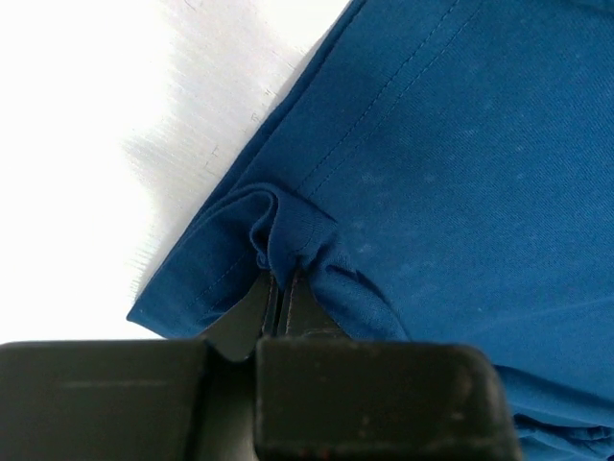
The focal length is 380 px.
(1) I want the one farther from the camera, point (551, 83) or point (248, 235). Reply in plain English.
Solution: That would be point (248, 235).
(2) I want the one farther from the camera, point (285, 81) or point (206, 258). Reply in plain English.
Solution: That would be point (206, 258).
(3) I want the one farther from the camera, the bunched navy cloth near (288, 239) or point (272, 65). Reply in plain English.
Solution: That would be the bunched navy cloth near (288, 239).
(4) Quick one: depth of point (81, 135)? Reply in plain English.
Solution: It's roughly 120 mm from the lens.
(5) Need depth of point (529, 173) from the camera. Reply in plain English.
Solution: 121 mm, roughly.
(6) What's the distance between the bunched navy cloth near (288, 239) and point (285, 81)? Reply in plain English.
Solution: About 52 mm apart.
